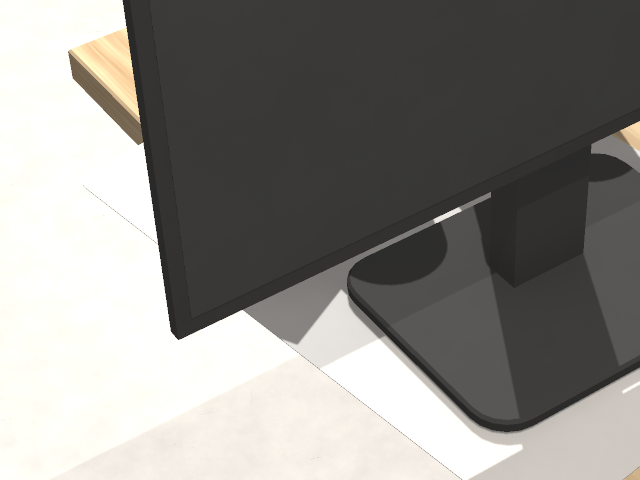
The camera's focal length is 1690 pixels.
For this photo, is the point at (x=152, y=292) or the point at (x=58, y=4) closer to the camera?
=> The point at (x=152, y=292).
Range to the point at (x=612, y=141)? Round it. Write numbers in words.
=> One hundred sixteen centimetres.
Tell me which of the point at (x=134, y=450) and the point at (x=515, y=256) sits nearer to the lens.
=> The point at (x=515, y=256).
